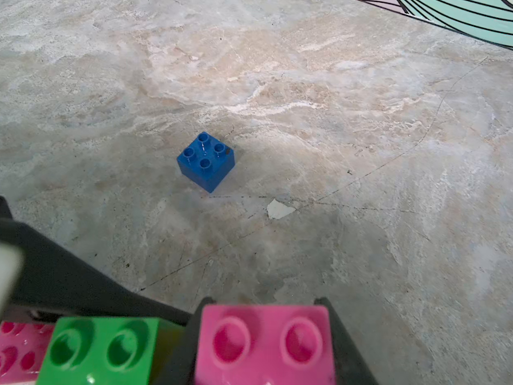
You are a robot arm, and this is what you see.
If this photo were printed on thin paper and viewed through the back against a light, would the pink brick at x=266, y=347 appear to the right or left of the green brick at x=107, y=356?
left
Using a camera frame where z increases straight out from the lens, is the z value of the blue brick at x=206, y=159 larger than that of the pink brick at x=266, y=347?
yes
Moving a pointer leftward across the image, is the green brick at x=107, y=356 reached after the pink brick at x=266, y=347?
yes
